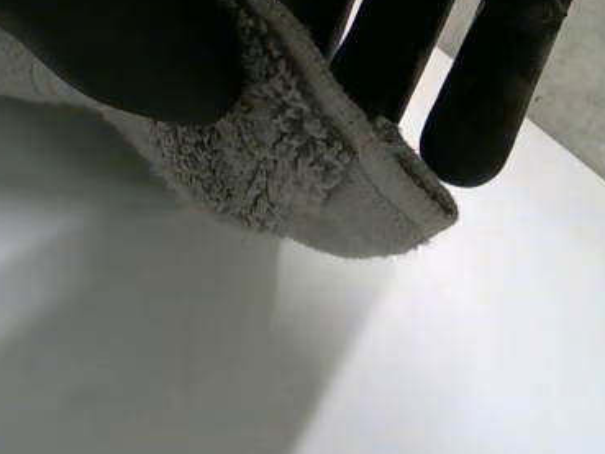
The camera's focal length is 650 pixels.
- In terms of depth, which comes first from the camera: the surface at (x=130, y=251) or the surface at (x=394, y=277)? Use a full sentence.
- In the comparison between the surface at (x=130, y=251) and the surface at (x=394, y=277), the closer to the camera is the surface at (x=130, y=251).
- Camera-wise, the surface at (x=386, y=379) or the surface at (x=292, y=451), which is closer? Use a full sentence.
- Looking at the surface at (x=386, y=379) and the surface at (x=292, y=451), the camera sits closer to the surface at (x=292, y=451).
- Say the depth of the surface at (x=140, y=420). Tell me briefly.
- The depth of the surface at (x=140, y=420) is 0.159m.
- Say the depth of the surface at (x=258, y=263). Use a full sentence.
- The camera sees the surface at (x=258, y=263) at a depth of 0.222m.
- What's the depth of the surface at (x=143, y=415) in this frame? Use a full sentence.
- In this image, the depth of the surface at (x=143, y=415) is roughly 0.161m.
